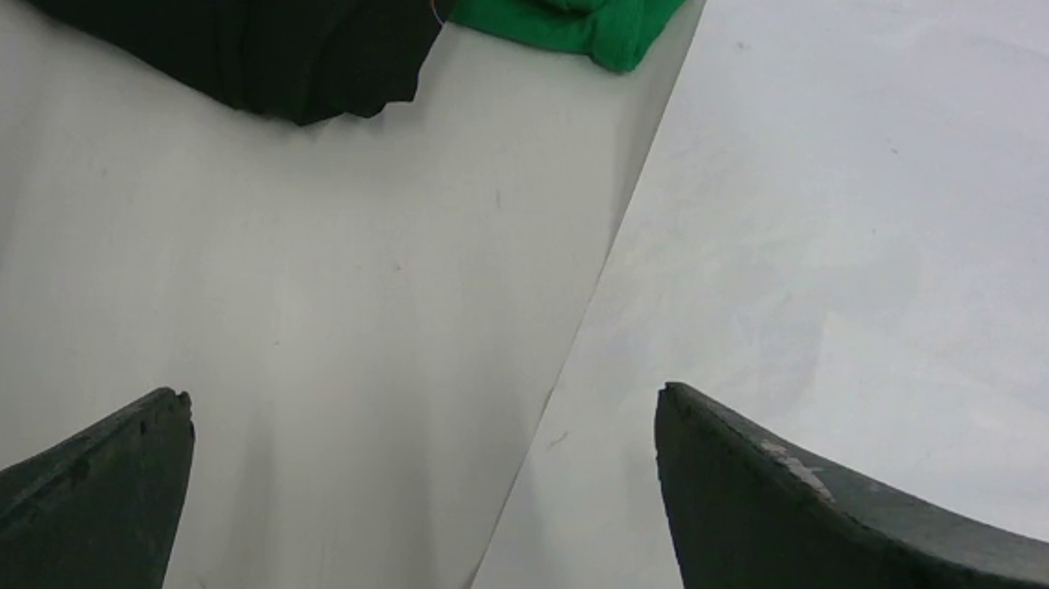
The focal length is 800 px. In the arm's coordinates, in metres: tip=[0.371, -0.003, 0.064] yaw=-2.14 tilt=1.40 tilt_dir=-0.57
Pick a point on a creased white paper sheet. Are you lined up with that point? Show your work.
Creased white paper sheet: at (905, 264)
Going straight down, the gripper lands at: (420, 486)
Offset right in the picture ~ 0.139 m
Offset up in the picture ~ 0.063 m
Picture right, in the arm's axes = (cos(yaw), sin(yaw)) = (cos(-2.14), sin(-2.14)) = (-0.539, -0.842)
Picture up, in the arm's axes = (-sin(yaw), cos(yaw)) = (0.842, -0.539)
Move = offset right * picture right + offset up * picture up = 0.139 * (-0.539, -0.842) + 0.063 * (0.842, -0.539) = (-0.022, -0.151) m
Target = tip + move = (0.371, -0.003) + (-0.022, -0.151) = (0.349, -0.154) m
Length of the move = sqrt((-0.022)**2 + (-0.151)**2) = 0.153 m
Lined up (within 0.02 m)? 0.153 >= 0.02, so no
